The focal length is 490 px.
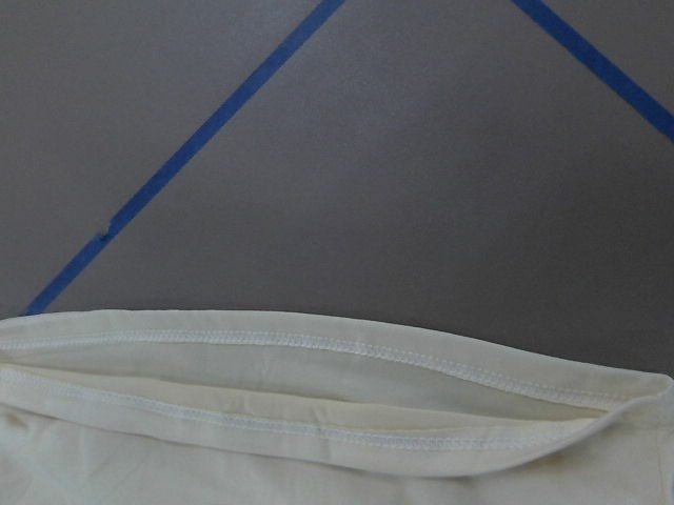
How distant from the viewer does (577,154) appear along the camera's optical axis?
9.71 inches

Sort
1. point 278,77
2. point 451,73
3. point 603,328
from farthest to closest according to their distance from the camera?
point 278,77 > point 451,73 > point 603,328

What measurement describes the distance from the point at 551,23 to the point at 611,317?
15.4 centimetres

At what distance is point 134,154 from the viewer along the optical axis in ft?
0.977

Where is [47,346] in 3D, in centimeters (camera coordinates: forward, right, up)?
(29.9, -17.9, -5.9)

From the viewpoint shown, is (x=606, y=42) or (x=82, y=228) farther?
(x=82, y=228)

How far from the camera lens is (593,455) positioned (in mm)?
236

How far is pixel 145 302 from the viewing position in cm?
29.0

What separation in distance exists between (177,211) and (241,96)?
78 mm

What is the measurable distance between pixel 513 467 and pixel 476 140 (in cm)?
16.8

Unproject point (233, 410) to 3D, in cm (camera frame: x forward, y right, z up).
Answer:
(27.5, -5.9, -9.0)

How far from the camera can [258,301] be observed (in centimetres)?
27.6

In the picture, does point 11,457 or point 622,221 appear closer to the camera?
point 622,221

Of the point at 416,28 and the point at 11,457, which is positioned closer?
the point at 416,28

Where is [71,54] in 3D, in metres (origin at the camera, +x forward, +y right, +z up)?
(0.313, -0.172, 0.127)

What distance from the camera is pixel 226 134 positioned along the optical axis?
28.7 cm

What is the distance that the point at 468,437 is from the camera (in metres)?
0.249

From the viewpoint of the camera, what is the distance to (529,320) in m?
0.246

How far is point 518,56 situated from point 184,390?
0.261 metres

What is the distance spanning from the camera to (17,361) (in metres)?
0.303

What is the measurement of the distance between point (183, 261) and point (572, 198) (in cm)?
21.6

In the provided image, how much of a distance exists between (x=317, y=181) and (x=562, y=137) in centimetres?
13.0

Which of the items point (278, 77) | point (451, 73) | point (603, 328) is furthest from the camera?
point (278, 77)
